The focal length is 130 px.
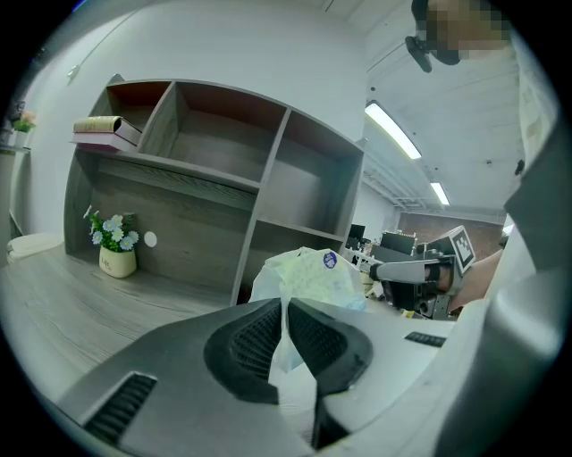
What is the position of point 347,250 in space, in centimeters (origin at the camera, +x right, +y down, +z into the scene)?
(139.9, 51.8, 293.4)

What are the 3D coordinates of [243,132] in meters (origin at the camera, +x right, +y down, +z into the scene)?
(-0.133, -0.298, 0.358)

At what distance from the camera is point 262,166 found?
1.296ft

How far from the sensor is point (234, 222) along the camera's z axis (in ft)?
1.285

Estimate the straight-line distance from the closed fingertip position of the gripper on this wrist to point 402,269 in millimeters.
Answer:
162

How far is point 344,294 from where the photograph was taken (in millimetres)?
136

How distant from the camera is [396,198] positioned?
12.788ft

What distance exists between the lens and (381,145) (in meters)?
2.029

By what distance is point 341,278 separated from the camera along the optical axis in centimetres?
14.0

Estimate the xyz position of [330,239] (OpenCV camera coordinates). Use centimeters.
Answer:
(13.9, 3.7, 41.7)

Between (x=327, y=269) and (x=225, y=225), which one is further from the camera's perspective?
(x=225, y=225)

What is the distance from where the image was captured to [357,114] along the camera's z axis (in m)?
0.471

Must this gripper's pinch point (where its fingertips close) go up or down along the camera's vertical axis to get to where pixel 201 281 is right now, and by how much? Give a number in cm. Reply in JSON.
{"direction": "down", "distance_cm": 12.2}

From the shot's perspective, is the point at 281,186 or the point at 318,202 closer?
the point at 281,186

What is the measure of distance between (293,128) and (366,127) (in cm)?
239.0

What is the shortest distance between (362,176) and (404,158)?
3.034 m

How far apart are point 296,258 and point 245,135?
0.416 m

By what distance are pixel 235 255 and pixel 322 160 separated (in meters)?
0.443

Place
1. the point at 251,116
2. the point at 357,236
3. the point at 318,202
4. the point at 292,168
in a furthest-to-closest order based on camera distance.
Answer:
the point at 357,236, the point at 318,202, the point at 292,168, the point at 251,116

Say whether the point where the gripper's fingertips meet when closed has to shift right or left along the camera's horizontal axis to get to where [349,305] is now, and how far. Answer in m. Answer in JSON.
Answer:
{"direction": "right", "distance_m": 0.064}

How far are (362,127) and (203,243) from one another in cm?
79.8

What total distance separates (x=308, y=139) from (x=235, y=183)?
0.274m

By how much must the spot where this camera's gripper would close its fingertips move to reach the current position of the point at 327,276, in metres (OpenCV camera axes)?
(0.036, -0.001, 0.027)

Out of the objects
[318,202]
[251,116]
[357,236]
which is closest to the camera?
[251,116]

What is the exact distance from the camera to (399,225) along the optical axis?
174.71 inches

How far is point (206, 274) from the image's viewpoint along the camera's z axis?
1.259ft

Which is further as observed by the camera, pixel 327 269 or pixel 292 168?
pixel 292 168
